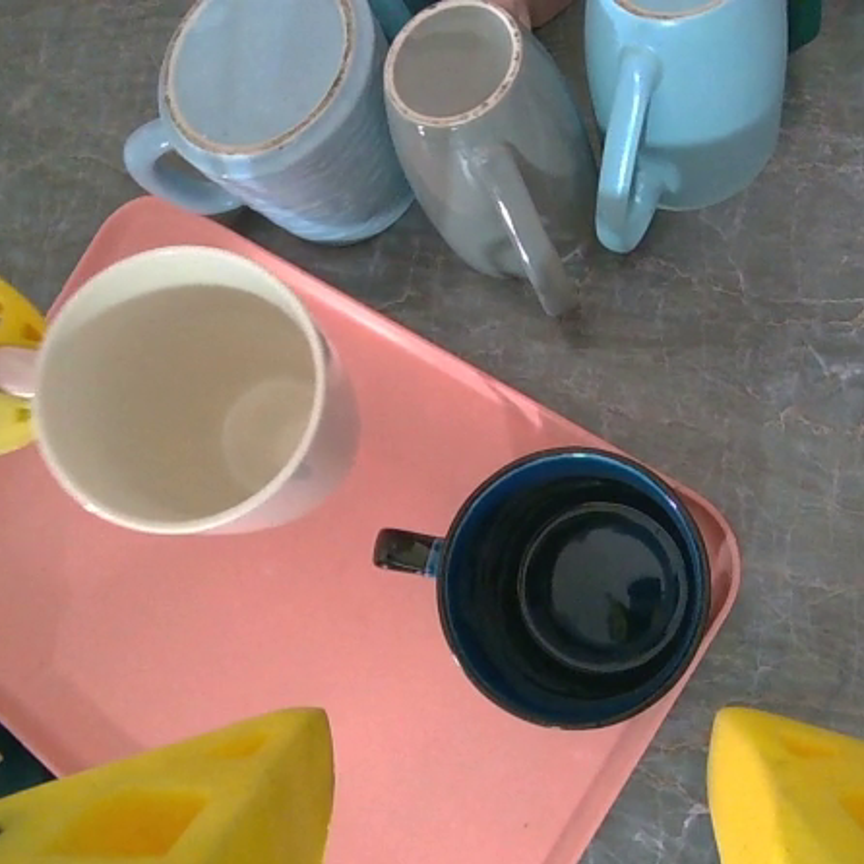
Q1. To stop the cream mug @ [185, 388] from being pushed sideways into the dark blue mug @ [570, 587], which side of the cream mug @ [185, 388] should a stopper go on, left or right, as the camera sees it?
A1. Right.

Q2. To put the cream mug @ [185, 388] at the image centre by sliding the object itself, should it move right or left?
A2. Right.

